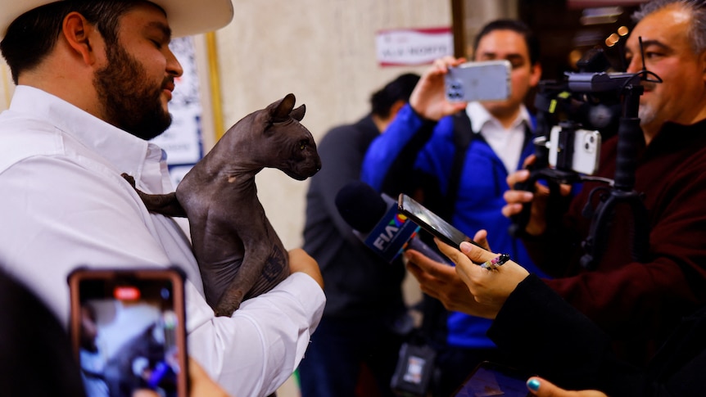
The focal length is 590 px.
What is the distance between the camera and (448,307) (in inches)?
54.8

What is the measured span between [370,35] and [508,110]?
22.3 inches

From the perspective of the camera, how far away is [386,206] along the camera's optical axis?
118 cm

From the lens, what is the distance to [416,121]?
5.12 ft

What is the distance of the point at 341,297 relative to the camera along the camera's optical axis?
1438 millimetres

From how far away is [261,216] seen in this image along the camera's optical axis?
2.85 feet

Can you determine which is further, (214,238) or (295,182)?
(295,182)

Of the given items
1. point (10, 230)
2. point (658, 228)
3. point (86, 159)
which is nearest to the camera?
point (10, 230)

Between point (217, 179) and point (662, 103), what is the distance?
1016 mm

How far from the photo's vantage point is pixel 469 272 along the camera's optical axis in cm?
102

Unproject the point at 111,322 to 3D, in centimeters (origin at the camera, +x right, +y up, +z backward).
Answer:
(-20, -10, -49)

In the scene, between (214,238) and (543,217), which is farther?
(543,217)

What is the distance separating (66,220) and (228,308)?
24 cm

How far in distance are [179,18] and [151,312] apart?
660 millimetres

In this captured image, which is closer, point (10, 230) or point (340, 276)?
point (10, 230)

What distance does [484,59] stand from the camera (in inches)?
86.0

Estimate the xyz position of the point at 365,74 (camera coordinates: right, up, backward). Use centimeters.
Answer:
(5, 46, -219)

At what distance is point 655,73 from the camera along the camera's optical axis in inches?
50.2

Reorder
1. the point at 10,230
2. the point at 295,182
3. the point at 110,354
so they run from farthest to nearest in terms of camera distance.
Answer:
the point at 295,182 → the point at 10,230 → the point at 110,354

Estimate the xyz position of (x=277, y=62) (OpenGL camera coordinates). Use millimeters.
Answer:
(-174, 312, -1345)

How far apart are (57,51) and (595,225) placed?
105 centimetres

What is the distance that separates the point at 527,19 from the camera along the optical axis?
289 cm

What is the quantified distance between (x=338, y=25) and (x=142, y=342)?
142 centimetres
